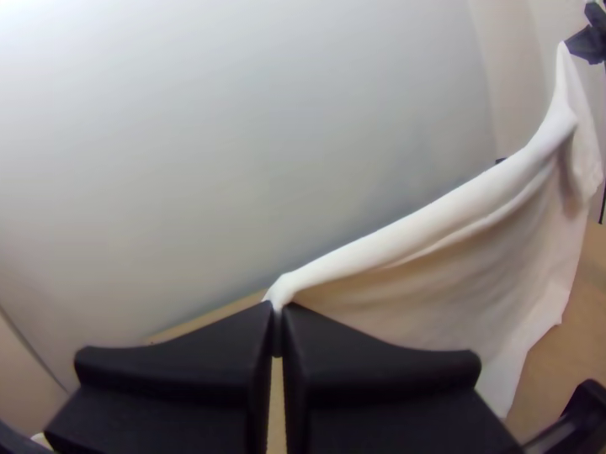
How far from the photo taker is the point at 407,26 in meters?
0.708

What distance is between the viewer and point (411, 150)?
0.834 m

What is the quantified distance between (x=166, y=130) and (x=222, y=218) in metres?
0.241

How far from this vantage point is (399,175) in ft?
2.756

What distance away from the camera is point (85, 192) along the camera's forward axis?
0.506 m

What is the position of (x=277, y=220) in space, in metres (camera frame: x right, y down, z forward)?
(-0.063, -0.016, 0.719)

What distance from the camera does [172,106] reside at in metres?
0.539

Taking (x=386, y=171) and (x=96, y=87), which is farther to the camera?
(x=386, y=171)

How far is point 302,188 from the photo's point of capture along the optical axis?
721 mm

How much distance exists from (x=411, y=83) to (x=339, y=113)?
0.958 feet

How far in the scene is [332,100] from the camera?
0.685 metres

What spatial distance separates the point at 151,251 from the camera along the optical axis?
0.609 metres

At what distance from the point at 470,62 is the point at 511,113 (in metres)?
0.306

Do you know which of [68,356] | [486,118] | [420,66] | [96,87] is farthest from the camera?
[486,118]

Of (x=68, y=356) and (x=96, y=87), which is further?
(x=68, y=356)

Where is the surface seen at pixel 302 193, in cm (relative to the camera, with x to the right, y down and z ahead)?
(-0.1, -8.3, 72.6)

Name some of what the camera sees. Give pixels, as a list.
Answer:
- cloth (440, 277)

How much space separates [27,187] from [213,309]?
57.3 centimetres
